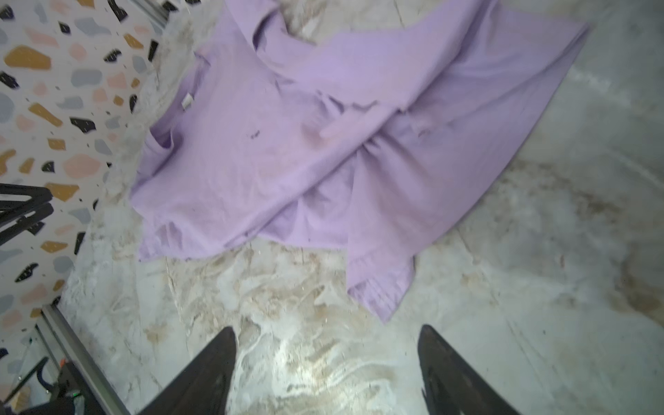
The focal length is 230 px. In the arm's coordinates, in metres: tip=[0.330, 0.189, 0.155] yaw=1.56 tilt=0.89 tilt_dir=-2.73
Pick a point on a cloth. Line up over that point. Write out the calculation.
Cloth: at (344, 143)
Going straight down, the gripper lands at: (393, 310)
Offset right in the image ≈ -0.030 m
Offset up in the image ≈ 0.153 m
Image right, in the arm's axes = (cos(yaw), sin(yaw)) = (cos(1.56), sin(1.56)) = (0.011, 1.000)
Image up, in the arm's axes = (-sin(yaw), cos(yaw)) = (-1.000, 0.011)
Move = offset right × image right + offset up × image up = -0.030 × (0.011, 1.000) + 0.153 × (-1.000, 0.011) = (-0.153, -0.028) m
Goal = tip + move = (0.330, 0.189) + (-0.153, -0.028) = (0.177, 0.161) m
Distance to move = √((-0.153)² + (-0.028)²) = 0.156 m
Lined up before moving (within 0.02 m)? 0.156 ≥ 0.02, so no
